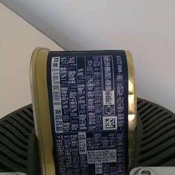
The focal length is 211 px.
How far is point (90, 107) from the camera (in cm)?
9.0
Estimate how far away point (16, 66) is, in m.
0.37
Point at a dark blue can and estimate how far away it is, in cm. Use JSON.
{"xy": [88, 132], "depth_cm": 9.1}
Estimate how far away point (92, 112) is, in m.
0.09
